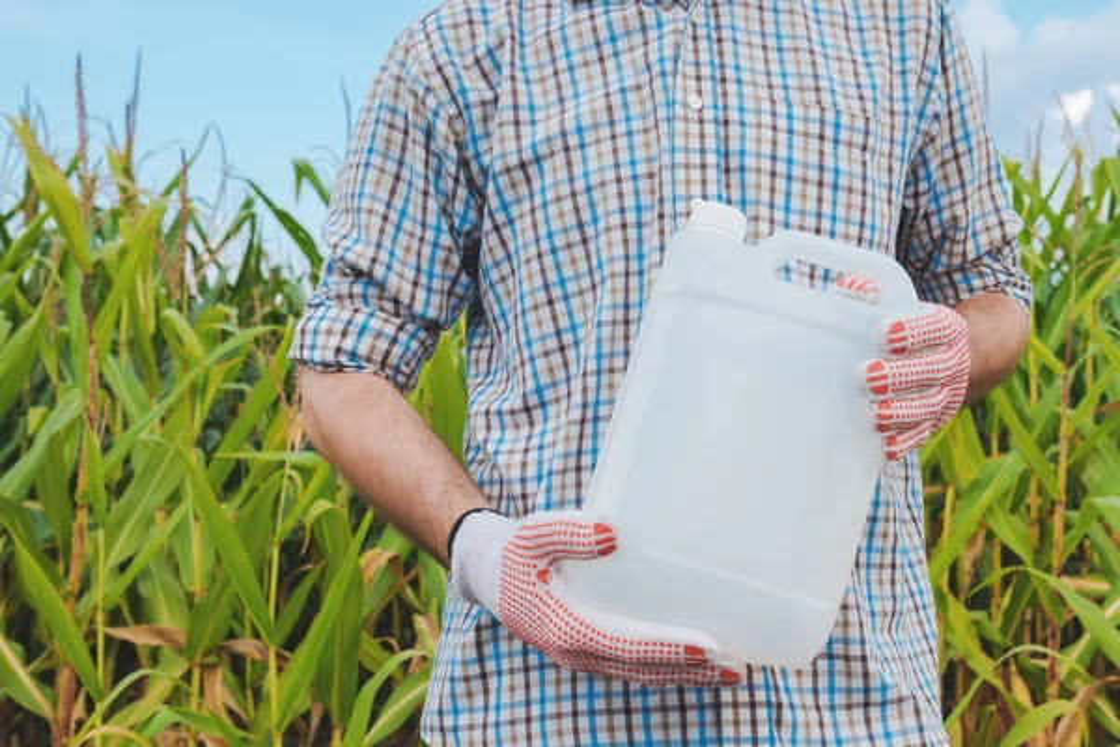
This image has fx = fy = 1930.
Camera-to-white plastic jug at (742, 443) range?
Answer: 4.3 feet
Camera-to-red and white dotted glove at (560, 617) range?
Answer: 4.3 feet
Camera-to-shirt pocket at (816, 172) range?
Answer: 5.1 feet
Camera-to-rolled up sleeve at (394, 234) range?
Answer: 5.4 feet
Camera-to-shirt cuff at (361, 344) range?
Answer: 5.4 feet
